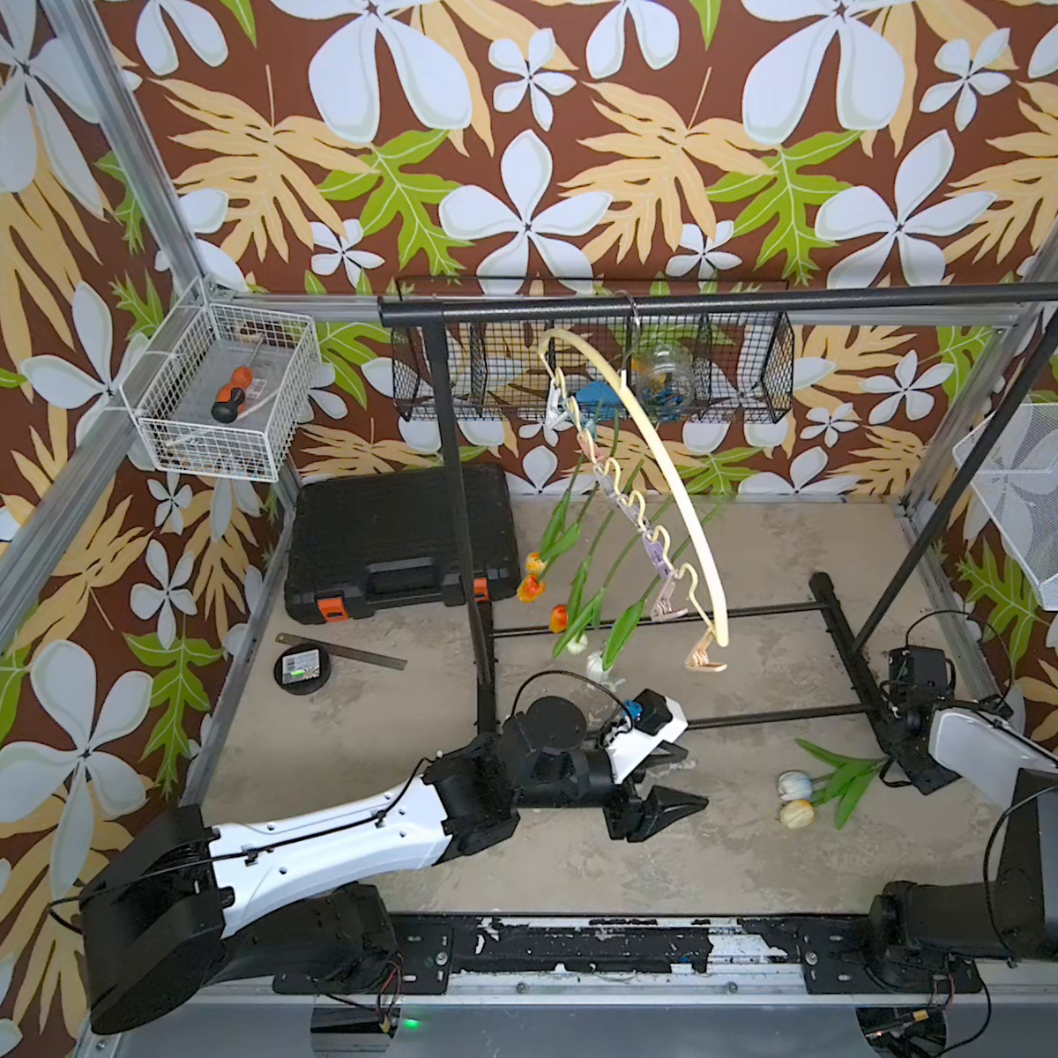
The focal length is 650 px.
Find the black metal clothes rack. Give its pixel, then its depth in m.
(435, 314), 0.502 m
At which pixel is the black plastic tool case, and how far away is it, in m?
(370, 549), 1.073 m
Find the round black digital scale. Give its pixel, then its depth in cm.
(301, 670), 97.9 cm
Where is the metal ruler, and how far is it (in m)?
(356, 655), 1.018 m
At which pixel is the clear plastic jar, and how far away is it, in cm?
(666, 391), 97.9 cm
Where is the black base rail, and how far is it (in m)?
(512, 953), 0.768 m
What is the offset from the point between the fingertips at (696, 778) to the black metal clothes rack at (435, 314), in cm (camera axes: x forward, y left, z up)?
-18.2, 23.8, 42.1
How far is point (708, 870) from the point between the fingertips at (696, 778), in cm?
22.4
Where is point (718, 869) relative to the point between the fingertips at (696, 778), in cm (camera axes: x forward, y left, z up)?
14.3, -5.6, -16.5
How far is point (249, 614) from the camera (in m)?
1.118
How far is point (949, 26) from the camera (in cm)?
71.2
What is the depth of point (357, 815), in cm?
51.3
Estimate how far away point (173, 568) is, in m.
0.894
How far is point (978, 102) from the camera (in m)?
0.767
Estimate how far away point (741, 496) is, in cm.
127.7
